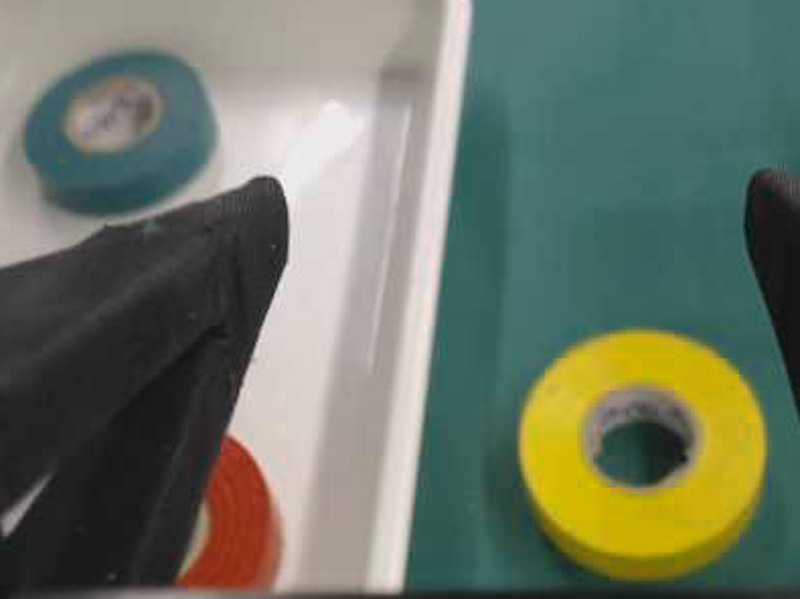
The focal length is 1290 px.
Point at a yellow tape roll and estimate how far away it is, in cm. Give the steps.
Pixel: (663, 529)
Edges: (521, 455), (764, 455)
Size in pixels = 764 - 521 = 243 px
Real size: about 7.2 cm
Distance from the camera = focal length * real size / size in pixels = 1290 * 7.2 / 243 = 38.2 cm
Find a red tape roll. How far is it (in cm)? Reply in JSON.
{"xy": [240, 553], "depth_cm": 37.4}
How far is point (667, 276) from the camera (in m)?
0.45
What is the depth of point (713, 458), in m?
0.38
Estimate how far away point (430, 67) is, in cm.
49.0
